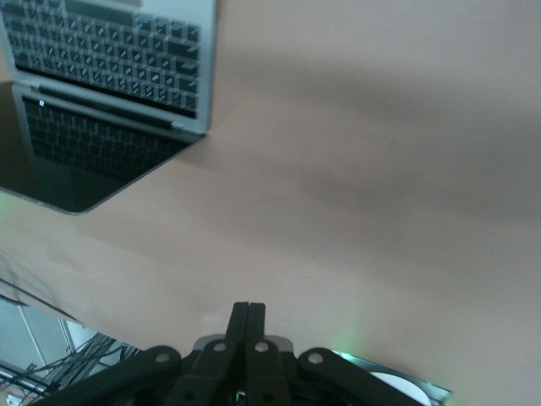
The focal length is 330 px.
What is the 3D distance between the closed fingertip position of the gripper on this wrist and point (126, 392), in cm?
7.7

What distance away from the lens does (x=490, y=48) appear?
0.287m

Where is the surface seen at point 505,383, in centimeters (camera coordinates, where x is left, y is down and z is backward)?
(-34.5, 26.5, -47.9)

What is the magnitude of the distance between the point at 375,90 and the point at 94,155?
29.4cm

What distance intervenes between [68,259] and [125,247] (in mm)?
169

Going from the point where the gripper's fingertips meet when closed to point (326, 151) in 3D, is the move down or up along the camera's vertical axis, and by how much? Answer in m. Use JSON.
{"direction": "up", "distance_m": 0.121}

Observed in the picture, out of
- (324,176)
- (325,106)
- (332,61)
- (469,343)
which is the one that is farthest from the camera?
(469,343)

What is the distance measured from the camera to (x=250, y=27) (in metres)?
0.335

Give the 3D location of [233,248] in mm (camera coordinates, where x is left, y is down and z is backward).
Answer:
(59, 67, -501)

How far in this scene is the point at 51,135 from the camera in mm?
354

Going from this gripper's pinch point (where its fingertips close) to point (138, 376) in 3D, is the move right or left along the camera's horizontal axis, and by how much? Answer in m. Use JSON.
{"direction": "left", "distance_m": 0.030}

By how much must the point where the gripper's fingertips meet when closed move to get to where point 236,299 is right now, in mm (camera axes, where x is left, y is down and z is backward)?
(52, 103, -397)

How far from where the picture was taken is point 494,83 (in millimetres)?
299

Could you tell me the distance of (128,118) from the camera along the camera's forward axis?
1.394 feet

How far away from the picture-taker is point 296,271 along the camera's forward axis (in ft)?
1.599

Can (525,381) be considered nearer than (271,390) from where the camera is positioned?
No

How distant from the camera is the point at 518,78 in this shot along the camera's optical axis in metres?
0.292

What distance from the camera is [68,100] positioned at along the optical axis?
443 mm

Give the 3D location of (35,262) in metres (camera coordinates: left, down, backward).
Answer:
(0.508, 0.125, -0.696)

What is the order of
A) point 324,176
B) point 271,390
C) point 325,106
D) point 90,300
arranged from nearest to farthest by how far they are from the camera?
point 271,390 → point 325,106 → point 324,176 → point 90,300

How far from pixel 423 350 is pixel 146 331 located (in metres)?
0.547

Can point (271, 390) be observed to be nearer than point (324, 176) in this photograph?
Yes

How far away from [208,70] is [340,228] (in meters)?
0.250

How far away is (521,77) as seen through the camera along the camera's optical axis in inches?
11.45

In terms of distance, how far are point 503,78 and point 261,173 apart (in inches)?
10.55

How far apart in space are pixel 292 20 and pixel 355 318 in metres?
0.414

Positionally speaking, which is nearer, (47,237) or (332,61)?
(332,61)
